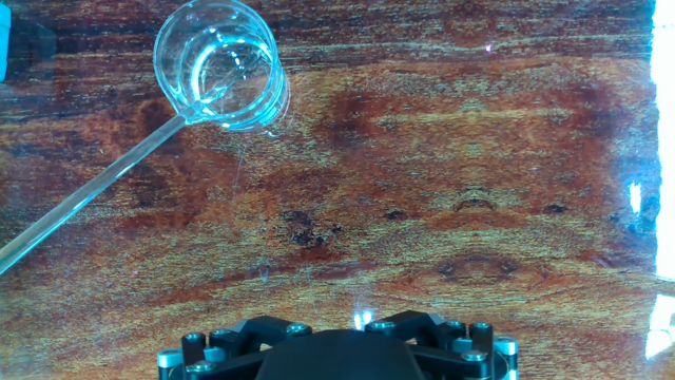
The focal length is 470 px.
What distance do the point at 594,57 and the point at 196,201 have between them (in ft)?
1.300

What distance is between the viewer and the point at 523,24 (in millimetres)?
447

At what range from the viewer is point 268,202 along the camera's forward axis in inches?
17.61

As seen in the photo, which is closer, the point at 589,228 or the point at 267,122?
the point at 267,122

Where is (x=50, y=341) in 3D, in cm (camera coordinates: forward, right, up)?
(44.7, -27.3, -13.5)

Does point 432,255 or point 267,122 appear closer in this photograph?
point 267,122

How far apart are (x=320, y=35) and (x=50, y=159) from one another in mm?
276

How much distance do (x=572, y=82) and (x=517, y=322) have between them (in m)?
0.231

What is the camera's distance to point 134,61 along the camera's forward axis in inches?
17.41

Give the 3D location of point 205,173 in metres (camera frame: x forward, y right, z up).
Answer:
(0.446, -0.128, 0.022)

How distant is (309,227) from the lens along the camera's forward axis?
0.449 m

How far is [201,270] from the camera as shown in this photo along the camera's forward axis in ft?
1.468

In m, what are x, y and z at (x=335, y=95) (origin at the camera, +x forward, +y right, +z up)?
(0.446, -0.005, 0.095)

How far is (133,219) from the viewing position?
1.460 ft

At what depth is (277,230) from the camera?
0.448m

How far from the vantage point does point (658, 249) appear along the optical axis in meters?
0.454

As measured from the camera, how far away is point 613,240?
453mm

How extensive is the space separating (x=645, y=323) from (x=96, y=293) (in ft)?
1.707

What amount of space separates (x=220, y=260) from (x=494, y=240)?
10.17 inches

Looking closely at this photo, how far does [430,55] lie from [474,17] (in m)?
0.053
